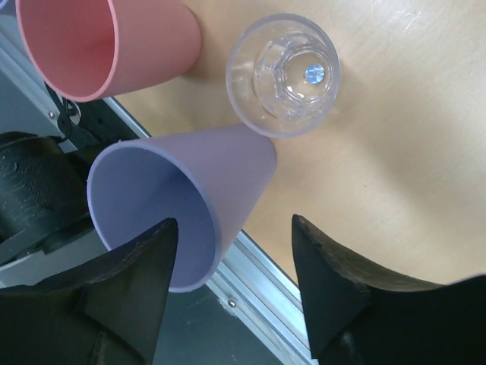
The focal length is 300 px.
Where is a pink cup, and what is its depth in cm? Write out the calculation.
Position in the image: (93, 49)
Endpoints: (27, 50), (200, 50)
Size in pixels = 200 - 27 = 173 px
True size: about 11.9 cm
Distance = focal length * true size / size in pixels = 300 * 11.9 / 173 = 20.6 cm
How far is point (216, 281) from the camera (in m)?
0.344
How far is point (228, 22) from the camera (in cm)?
23.7
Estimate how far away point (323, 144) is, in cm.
24.1
